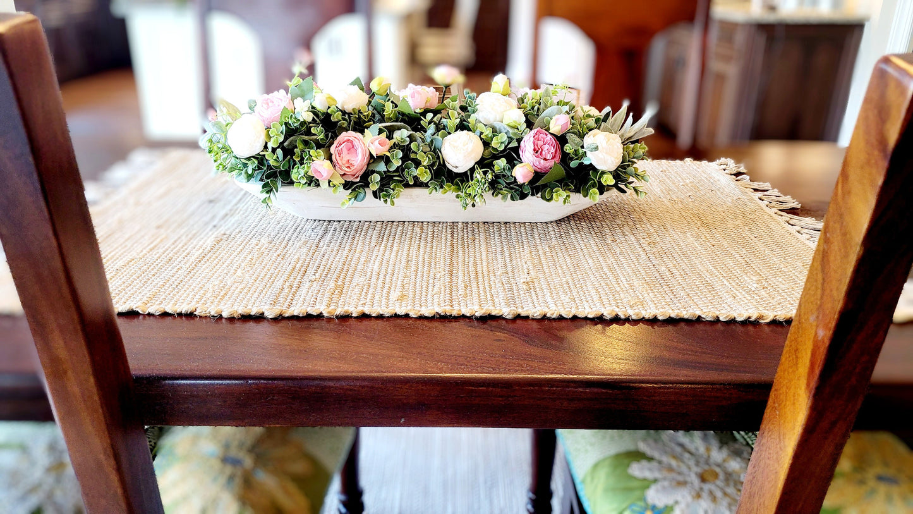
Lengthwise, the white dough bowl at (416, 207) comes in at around 19.4 inches.
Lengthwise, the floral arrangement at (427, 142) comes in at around 21.9 inches.
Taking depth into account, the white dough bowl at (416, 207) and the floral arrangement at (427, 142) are 4.1 inches apart.
